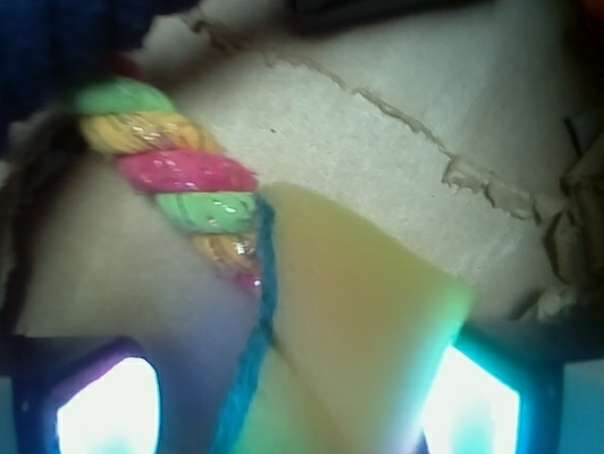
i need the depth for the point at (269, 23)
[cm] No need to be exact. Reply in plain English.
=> Estimated at 8cm.
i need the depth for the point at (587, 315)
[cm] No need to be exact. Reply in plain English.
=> Estimated at 8cm.
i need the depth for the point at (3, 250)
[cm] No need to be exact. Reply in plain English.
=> Estimated at 7cm.
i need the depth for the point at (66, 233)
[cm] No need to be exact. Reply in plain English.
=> Estimated at 7cm.
